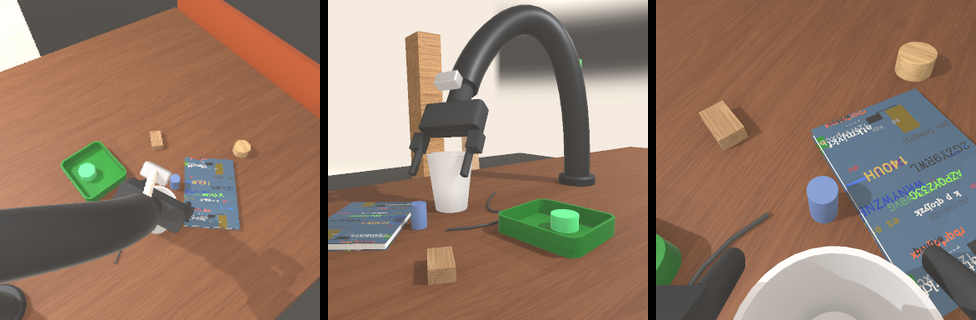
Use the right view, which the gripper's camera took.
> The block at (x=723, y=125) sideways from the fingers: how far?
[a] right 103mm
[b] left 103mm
b
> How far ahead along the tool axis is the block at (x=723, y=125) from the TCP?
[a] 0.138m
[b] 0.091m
a
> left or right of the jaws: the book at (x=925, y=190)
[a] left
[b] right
b
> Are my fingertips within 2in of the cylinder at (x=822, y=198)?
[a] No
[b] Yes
a
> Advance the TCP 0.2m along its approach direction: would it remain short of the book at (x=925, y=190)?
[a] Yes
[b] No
b
